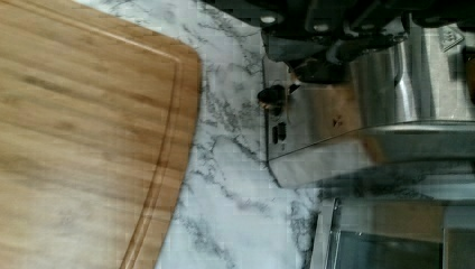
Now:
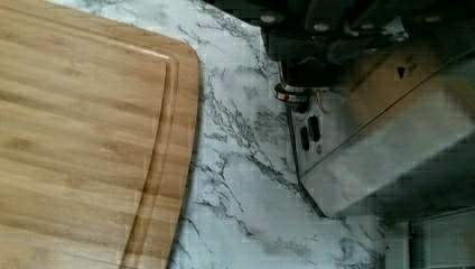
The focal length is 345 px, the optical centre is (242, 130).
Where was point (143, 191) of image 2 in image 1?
[157, 164]
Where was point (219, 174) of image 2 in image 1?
[209, 151]
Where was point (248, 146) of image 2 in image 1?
[232, 130]
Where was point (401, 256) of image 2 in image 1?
[327, 219]
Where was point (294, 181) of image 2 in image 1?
[264, 158]
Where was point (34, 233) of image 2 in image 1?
[81, 191]
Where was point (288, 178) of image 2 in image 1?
[260, 157]
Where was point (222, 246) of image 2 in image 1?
[209, 203]
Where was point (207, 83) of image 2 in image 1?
[205, 77]
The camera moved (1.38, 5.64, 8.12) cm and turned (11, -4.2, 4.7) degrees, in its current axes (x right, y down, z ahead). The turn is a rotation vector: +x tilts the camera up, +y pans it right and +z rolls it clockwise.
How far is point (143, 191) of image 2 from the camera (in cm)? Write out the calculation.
In image 1: (157, 164)
Lens distortion: small
Corrected for the turn = (157, 164) rotated by (-11, 4.2, -4.7) degrees = (186, 238)
Disparity in y = 238 - 191 = 47 px
Pixels from centre = 238 - 130 = 108 px
Depth = (focal length * move down - pixels from centre * move ahead) / disparity = (345 * 5.64 - 108 * 8.12) / 47 = (1945.8 - 876.96) / 47 = 1068.84 / 47 = 22.7 cm
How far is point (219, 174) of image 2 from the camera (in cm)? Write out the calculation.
In image 1: (209, 151)
Lens distortion: small
Corrected for the turn = (209, 151) rotated by (-11, 4.2, -4.7) degrees = (238, 221)
Disparity in y = 221 - 174 = 47 px
Pixels from centre = 221 - 130 = 91 px
Depth = (focal length * move down - pixels from centre * move ahead) / disparity = (345 * 5.64 - 91 * 8.12) / 47 = (1945.8 - 738.92) / 47 = 1206.88 / 47 = 25.7 cm
